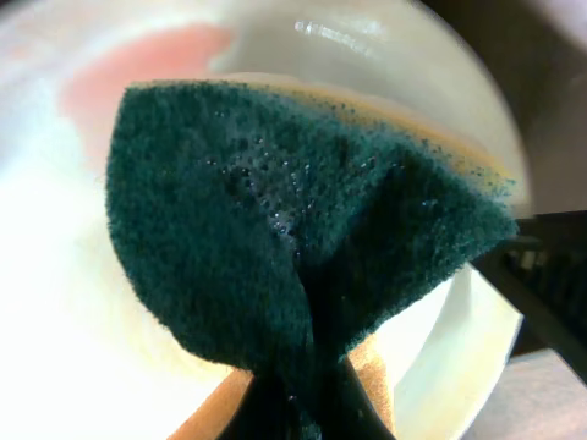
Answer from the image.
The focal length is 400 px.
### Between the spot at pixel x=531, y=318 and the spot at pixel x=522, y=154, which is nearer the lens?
the spot at pixel x=531, y=318

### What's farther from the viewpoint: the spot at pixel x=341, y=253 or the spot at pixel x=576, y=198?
the spot at pixel x=576, y=198

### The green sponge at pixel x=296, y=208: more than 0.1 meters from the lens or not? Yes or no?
no

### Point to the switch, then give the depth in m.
I can't find the switch in this picture.

